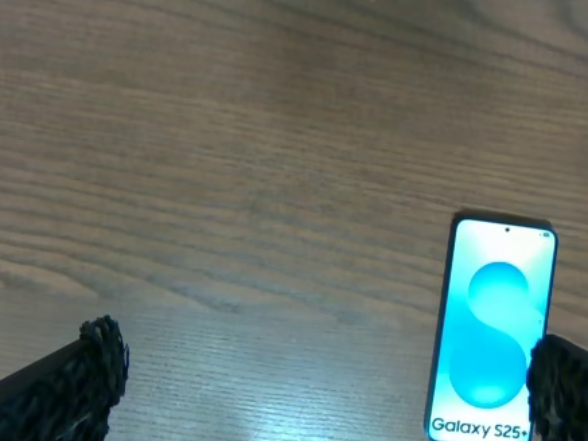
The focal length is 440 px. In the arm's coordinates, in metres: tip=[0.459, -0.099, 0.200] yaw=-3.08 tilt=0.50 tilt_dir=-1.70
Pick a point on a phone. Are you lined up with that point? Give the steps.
Phone: at (499, 274)
Spot straight below the gripper: (294, 268)
Offset right in the image ≈ 0.142 m
Offset up in the image ≈ -0.003 m
Image right, in the arm's axes = (cos(yaw), sin(yaw)) = (cos(-3.08), sin(-3.08)) = (-0.998, -0.062)
Image up, in the arm's axes = (-sin(yaw), cos(yaw)) = (0.062, -0.998)
Move = offset right × image right + offset up × image up = 0.142 × (-0.998, -0.062) + (-0.003) × (0.062, -0.998) = (-0.142, -0.006) m
New position = tip + move = (0.459, -0.099) + (-0.142, -0.006) = (0.317, -0.105) m
Distance to move = √((-0.142)² + (-0.006)²) = 0.142 m
Lined up (within 0.02 m)? 0.142 ≥ 0.02, so no
